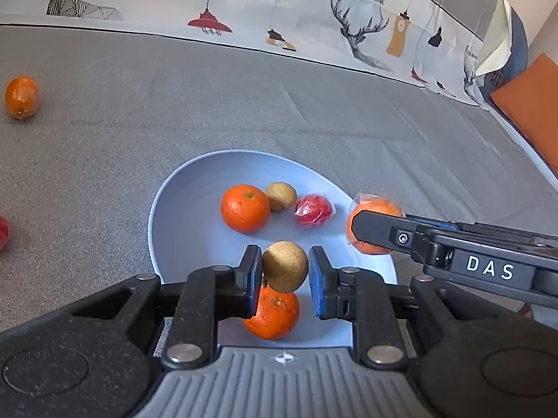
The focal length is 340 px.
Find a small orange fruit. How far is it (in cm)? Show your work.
Location: (244, 206)
Edges: (221, 199), (268, 218)
Size in the image = √((268 − 221)² + (218 − 199)²) = 51 px
True size ≈ 3.8 cm
Distance from the camera = focal length × true size / size in the image = 340 × 3.8 / 51 = 25.3 cm
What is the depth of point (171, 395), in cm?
4.7
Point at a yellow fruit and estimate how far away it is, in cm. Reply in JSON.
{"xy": [285, 259], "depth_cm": 13.7}
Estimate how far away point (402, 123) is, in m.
0.584
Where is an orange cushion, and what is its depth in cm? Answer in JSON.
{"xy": [547, 107], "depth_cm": 113.8}
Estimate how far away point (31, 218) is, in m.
0.185
